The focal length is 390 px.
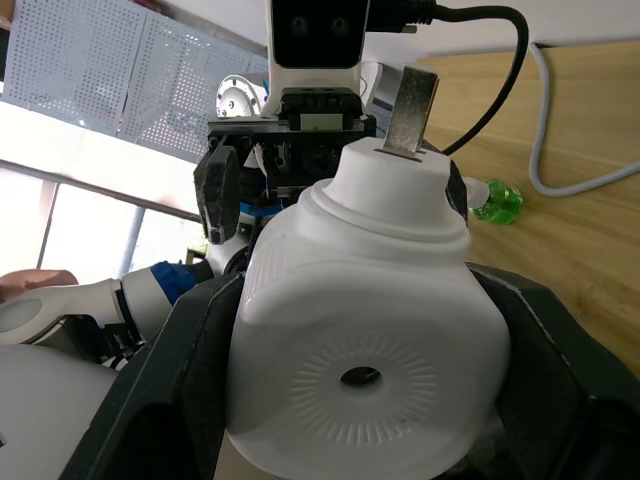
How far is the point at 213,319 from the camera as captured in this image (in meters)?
0.076

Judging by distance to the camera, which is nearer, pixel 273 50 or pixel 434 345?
pixel 434 345

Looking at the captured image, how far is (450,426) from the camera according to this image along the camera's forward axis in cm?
8.3

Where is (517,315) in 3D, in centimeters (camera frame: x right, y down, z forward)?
(3.8, 1.4, 7.5)

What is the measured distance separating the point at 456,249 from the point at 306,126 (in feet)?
0.426

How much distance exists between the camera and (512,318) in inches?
3.00

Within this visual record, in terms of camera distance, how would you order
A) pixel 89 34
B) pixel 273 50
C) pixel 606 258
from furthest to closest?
pixel 89 34 > pixel 606 258 > pixel 273 50

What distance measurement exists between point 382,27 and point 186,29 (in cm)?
120.6

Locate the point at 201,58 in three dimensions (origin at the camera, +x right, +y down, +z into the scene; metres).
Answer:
(-0.364, -0.569, 1.202)

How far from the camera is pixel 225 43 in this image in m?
1.202

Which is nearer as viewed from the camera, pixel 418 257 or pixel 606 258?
pixel 418 257

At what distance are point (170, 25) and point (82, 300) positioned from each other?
1.114 m

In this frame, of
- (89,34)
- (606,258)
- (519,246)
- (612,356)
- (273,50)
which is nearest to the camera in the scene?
(612,356)

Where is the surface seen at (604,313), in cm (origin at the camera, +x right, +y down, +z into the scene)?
(21.9, 5.5, 29.5)

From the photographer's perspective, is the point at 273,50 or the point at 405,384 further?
the point at 273,50

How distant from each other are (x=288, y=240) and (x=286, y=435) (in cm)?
4.1

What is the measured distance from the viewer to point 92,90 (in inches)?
46.00

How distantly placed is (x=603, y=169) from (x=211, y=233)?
33.7 centimetres

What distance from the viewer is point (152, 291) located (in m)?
0.326

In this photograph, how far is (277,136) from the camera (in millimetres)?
189

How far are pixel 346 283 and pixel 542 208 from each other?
37.3 cm

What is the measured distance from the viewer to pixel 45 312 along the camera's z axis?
302 millimetres

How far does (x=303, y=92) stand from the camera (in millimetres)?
184
